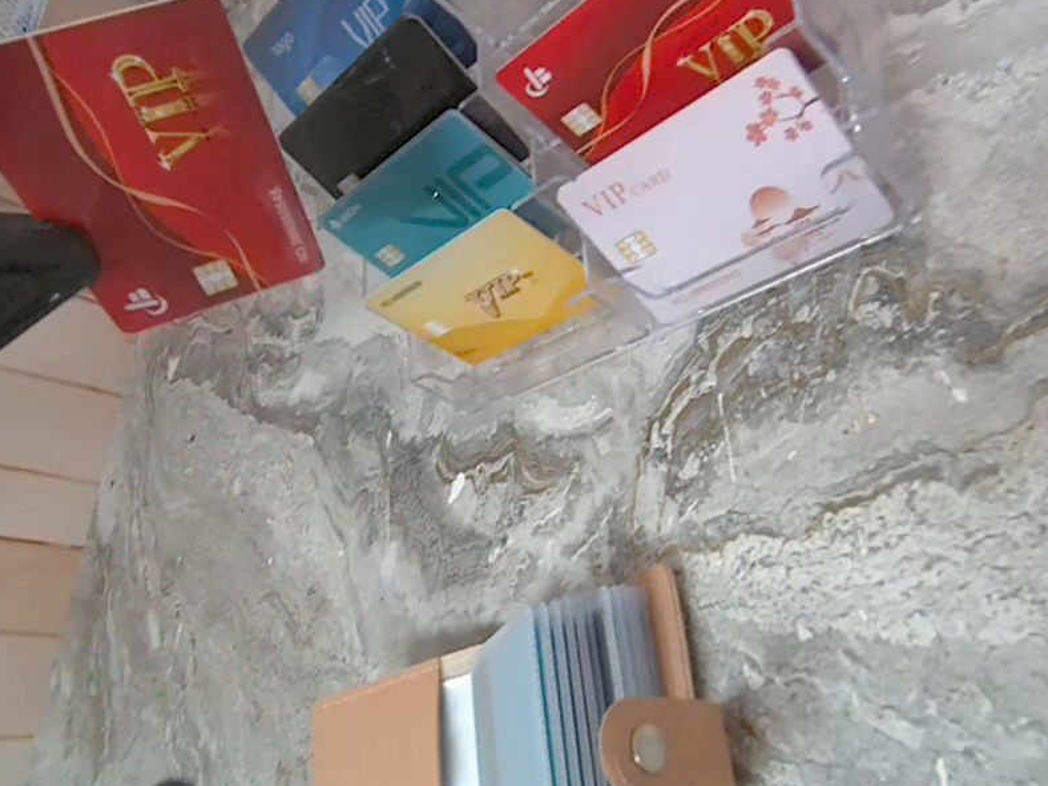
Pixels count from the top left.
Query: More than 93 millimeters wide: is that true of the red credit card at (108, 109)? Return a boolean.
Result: false
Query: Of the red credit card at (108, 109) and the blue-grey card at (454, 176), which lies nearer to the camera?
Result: red credit card
